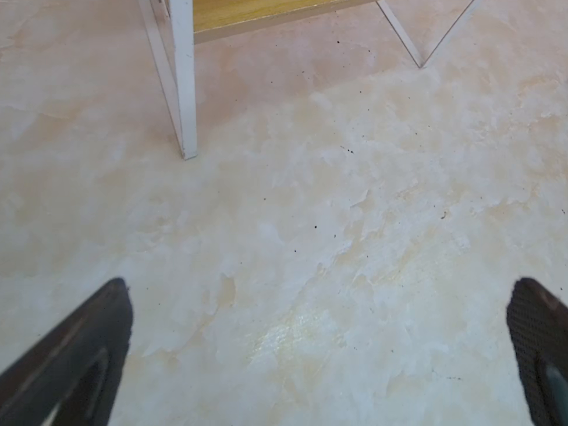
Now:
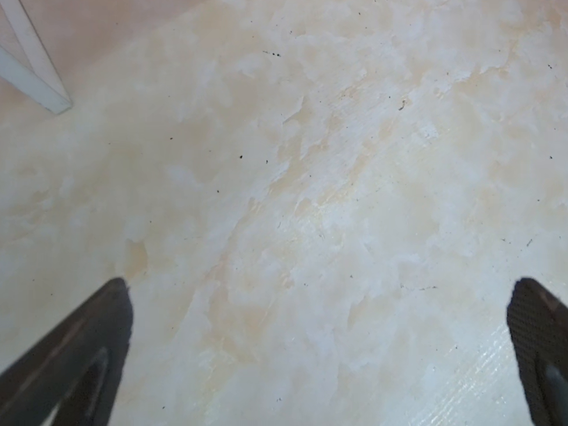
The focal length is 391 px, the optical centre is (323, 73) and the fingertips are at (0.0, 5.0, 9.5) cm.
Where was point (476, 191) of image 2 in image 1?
[499, 303]
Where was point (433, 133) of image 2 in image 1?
[467, 244]
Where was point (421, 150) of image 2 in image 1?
[456, 256]
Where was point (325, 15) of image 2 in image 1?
[390, 129]
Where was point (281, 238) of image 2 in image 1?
[339, 303]
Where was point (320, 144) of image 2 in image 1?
[377, 231]
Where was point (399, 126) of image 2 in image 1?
[440, 232]
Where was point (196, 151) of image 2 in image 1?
[282, 213]
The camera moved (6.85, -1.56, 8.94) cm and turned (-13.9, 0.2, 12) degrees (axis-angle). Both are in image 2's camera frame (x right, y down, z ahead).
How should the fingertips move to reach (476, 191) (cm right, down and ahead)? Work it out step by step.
Same point in image 1: (499, 303)
Lens distortion: small, but non-square pixels can throw off triangulation
Depth by eye ~ 29.2 cm
Right of the camera ~ 11.5 cm
Down from the camera ~ 8.3 cm
From the fingertips = (right, down, depth) - fingertips = (11.5, 8.3, 29.2) - (0.0, 5.0, 9.5) = (11.5, 3.3, 19.7) cm
Between the fingers? no
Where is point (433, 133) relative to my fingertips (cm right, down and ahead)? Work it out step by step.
Same point in image 1: (467, 244)
Lens distortion: small
Corrected for the turn = (467, 244) rotated by (13.9, -0.2, -12) degrees = (477, 110)
Shift in x = 477 - 433 = 44 px
Pixels from centre = 477 - 323 = 154 px
Depth = (focal length * move right - pixels from centre * move ahead) / shift = (391 * 6.85 - 154 * 8.94) / 44 = (2678.35 - 1376.76) / 44 = 1301.59 / 44 = 29.6 cm
Right of the camera ~ 8.3 cm
Down from the camera ~ 4.3 cm
From the fingertips = (right, down, depth) - fingertips = (8.3, 4.3, 29.6) - (0.0, 5.0, 9.5) = (8.3, -0.7, 20.1) cm
Between the fingers? no
